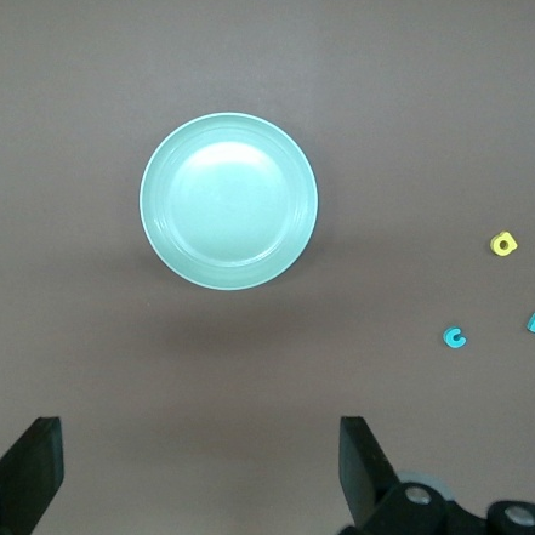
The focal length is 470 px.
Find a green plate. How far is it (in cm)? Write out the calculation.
Location: (229, 188)
Edges: (140, 201), (317, 201)
Span in the image = 317 - 140 = 177 px
Real span ≈ 19.7 cm
Depth = focal length × real span / span in the image = 470 × 19.7 / 177 = 52.3 cm
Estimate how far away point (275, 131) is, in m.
0.51
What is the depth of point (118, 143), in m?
0.54
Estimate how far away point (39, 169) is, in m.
0.54
